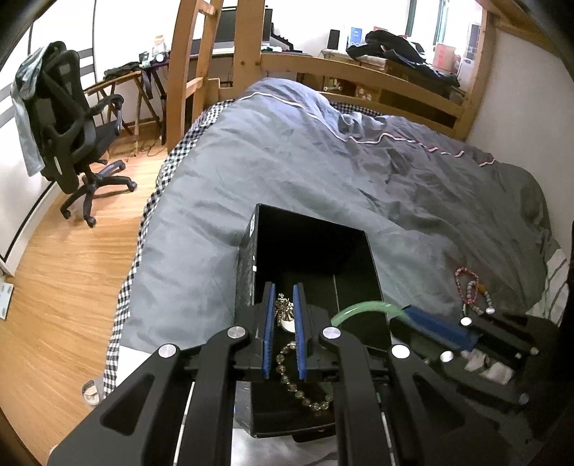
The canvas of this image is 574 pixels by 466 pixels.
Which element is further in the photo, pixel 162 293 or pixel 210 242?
pixel 210 242

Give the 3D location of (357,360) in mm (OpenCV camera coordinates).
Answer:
(24, 40, 63)

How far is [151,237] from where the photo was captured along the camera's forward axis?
211 millimetres

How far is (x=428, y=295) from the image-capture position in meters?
0.237

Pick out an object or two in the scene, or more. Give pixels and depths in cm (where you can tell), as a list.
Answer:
- open black jewelry box (309, 251): 22.7 cm
- grey duvet (323, 161): 35.4 cm
- gold pendant (283, 310)
- beaded bracelet (299, 394)
- green jade bangle (362, 308)
- black office chair (67, 132)

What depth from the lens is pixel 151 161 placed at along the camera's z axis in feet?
4.421

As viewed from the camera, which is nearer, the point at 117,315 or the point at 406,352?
the point at 406,352

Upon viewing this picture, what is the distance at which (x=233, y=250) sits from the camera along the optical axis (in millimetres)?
222

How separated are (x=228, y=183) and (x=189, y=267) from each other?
0.120m

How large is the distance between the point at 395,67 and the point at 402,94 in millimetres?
139

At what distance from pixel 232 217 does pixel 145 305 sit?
130mm

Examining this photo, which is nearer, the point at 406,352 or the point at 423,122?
the point at 406,352

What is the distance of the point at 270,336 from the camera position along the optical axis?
81 mm

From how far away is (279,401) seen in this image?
0.500 ft

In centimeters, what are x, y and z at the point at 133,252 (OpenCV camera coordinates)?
(-71.9, 6.8, 87.3)

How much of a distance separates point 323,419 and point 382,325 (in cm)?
9.8

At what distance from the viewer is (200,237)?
8.48 inches

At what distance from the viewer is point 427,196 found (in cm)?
36.4
